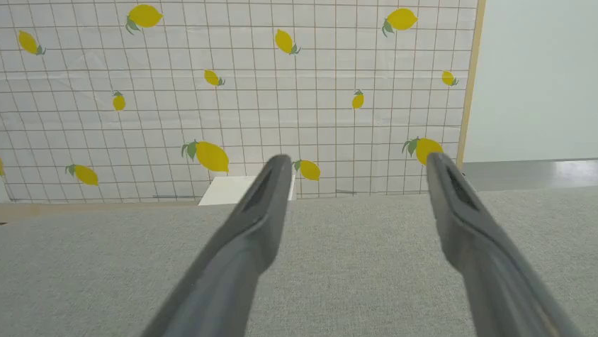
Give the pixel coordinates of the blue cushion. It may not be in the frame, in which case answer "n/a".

n/a

Camera-to-lemon-patterned grid wall near <214, 81> range? A rough figure will do. It may not be in the frame, in which case answer "n/a".

The camera depth at the lemon-patterned grid wall near <214, 81> is 90 centimeters.

What distance is there between the surface at <76, 123> and the surface at <416, 177>? A rough figure will do.

In the real scene, the surface at <76, 123> and the surface at <416, 177> are separated by 93 centimeters, point to point.

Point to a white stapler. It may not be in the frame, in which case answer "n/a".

n/a

distance the surface at <510, 122> and the surface at <574, 16>
A rough figure will do.

The real-world distance between the surface at <510, 122> and the surface at <574, 16> is approximately 37 centimeters.

